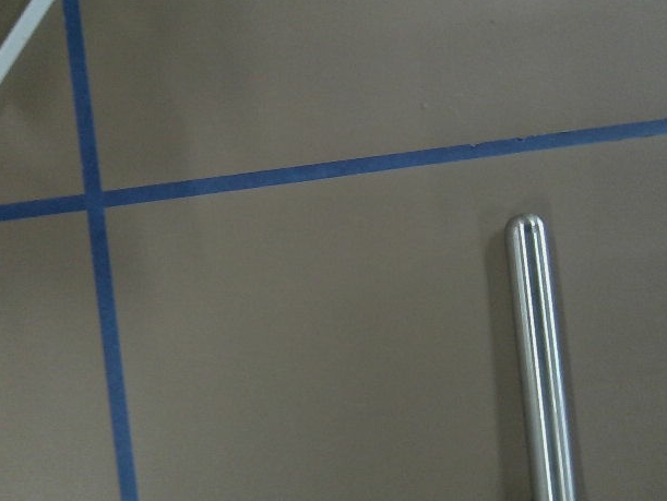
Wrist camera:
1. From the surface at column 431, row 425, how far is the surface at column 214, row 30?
0.279 m.
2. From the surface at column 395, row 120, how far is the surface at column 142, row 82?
0.156 m.
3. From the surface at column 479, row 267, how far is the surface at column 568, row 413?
0.103 m.
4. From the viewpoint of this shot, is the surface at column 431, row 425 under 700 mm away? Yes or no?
Yes.
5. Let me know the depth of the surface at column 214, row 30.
0.312 m.
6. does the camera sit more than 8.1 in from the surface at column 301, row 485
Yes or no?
Yes.
